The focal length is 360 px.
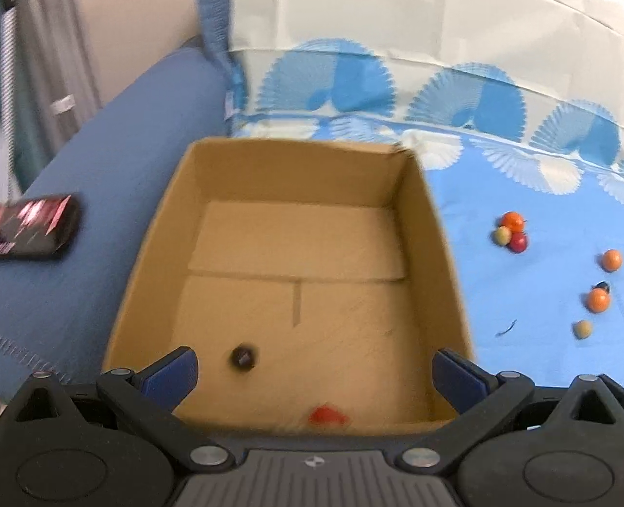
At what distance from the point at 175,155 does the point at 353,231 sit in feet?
0.827

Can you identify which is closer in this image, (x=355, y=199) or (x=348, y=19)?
(x=355, y=199)

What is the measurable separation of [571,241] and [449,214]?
232mm

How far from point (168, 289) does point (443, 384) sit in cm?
30.6

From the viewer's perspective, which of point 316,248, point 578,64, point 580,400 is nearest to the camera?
point 580,400

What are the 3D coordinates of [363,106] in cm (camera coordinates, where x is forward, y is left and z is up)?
(66.2, -10.0, 28.7)

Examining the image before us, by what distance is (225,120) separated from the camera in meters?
0.611

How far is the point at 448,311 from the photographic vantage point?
0.299 metres

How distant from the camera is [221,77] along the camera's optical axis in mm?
598

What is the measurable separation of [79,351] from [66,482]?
0.853 feet

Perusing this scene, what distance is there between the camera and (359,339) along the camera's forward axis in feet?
1.204

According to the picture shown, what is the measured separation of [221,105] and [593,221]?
721 millimetres

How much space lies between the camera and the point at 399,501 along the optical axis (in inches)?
1.83

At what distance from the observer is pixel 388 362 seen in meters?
0.349

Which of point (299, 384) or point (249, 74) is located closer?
point (299, 384)

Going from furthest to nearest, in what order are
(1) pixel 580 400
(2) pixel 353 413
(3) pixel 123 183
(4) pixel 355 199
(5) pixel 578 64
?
(5) pixel 578 64
(4) pixel 355 199
(3) pixel 123 183
(2) pixel 353 413
(1) pixel 580 400

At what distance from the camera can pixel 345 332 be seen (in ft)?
1.223

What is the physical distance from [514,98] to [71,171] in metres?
0.774

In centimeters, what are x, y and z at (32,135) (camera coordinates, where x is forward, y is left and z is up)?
(61.1, 64.0, 27.7)

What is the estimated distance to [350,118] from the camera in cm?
67.7

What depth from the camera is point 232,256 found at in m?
0.433

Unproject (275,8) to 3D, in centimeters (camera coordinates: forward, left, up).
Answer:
(55.2, 6.9, 45.0)

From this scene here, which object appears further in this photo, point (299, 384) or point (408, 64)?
point (408, 64)
